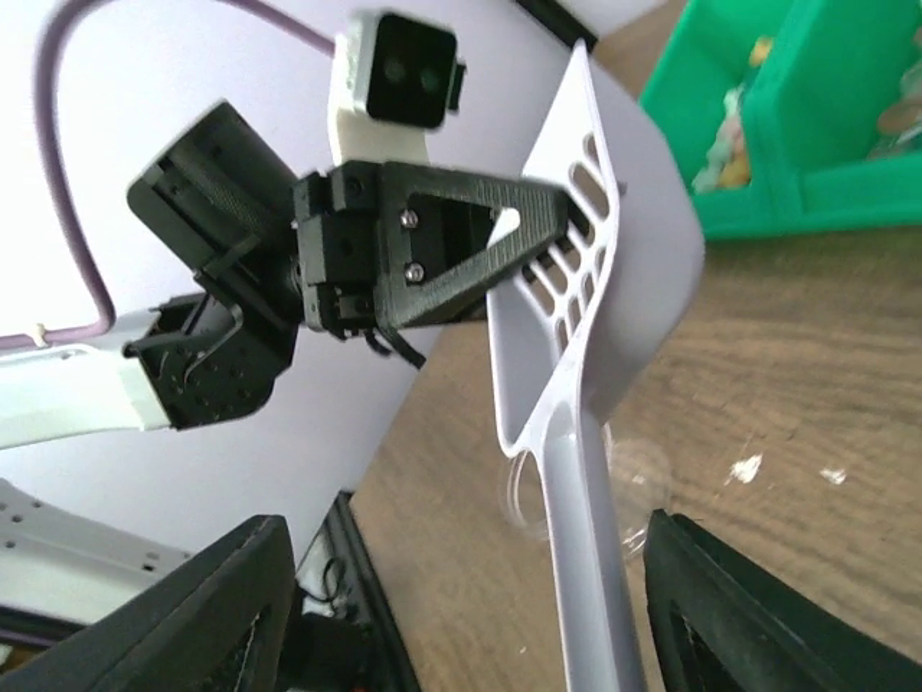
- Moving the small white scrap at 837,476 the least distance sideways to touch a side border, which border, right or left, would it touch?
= right
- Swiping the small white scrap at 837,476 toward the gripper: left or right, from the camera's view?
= left
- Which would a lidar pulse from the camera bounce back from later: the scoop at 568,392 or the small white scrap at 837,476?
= the small white scrap
